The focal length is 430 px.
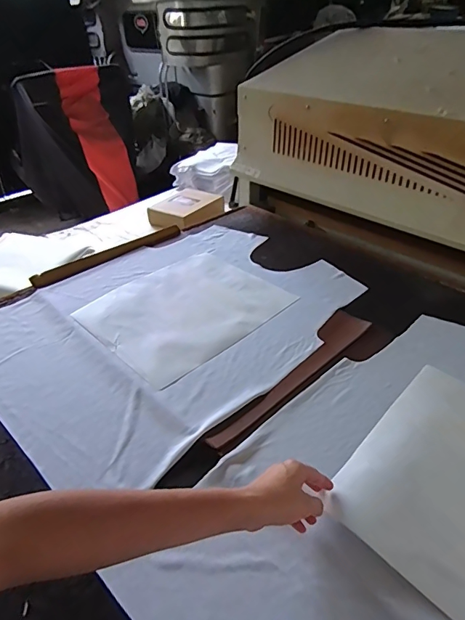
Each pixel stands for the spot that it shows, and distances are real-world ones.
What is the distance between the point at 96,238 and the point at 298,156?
91.6 centimetres

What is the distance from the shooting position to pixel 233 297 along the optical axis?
91.7cm

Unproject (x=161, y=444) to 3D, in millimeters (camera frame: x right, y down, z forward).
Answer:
(-103, 195, 618)

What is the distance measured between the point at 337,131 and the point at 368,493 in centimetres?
87.8

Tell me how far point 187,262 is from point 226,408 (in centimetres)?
46.9

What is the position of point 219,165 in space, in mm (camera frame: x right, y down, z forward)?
(-61, -694, 2053)

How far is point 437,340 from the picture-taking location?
0.798 meters

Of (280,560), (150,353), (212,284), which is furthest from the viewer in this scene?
(212,284)

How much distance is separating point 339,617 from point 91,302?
2.281 feet

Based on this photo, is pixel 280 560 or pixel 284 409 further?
pixel 284 409

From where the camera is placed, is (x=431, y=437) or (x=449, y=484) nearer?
(x=449, y=484)

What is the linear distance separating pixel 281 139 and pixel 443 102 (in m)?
0.423

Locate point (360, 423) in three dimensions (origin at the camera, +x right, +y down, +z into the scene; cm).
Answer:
(19.3, 17.1, 64.2)

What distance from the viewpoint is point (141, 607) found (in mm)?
453

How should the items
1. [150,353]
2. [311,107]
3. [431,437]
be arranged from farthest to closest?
[311,107] → [150,353] → [431,437]

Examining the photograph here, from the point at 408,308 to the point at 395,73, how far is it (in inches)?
20.97

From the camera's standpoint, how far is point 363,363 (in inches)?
29.49

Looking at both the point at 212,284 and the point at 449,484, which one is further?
the point at 212,284

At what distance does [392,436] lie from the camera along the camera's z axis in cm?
62.1

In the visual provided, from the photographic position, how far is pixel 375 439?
616mm

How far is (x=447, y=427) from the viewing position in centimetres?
63.5

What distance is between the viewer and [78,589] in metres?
0.469

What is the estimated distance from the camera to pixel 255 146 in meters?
1.277
